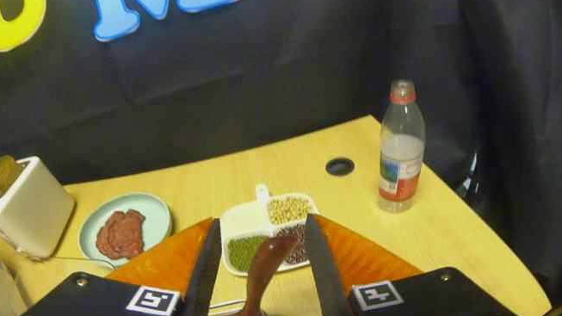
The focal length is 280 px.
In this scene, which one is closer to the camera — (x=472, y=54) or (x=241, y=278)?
(x=241, y=278)

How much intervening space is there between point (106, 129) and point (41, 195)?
235mm

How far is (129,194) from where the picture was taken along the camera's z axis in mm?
500

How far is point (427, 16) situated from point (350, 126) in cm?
33.3

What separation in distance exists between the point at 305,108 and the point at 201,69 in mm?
233

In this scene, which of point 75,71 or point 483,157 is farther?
point 483,157

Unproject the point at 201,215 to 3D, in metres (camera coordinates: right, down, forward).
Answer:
(-0.136, 0.121, 0.471)

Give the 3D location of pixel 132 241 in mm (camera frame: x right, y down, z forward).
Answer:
(-248, 178, 413)

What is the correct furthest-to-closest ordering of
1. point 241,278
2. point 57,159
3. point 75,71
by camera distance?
point 57,159 → point 75,71 → point 241,278

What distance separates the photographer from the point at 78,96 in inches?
18.70

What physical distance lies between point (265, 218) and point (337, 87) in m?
0.339

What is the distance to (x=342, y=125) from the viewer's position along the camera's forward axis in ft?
2.016

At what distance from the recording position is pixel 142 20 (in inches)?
16.45

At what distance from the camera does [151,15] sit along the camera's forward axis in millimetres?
416

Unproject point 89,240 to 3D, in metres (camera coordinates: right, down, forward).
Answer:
(-0.353, 0.205, 0.421)

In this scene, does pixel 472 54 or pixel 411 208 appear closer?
pixel 411 208

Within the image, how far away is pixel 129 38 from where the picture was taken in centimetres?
43.2

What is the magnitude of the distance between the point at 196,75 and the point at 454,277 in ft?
1.750

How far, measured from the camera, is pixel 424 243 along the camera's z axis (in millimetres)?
328

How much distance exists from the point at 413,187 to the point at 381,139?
0.098 metres

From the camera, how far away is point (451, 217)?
1.130 feet

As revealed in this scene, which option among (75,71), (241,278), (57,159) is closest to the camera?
(241,278)

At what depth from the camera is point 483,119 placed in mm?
566
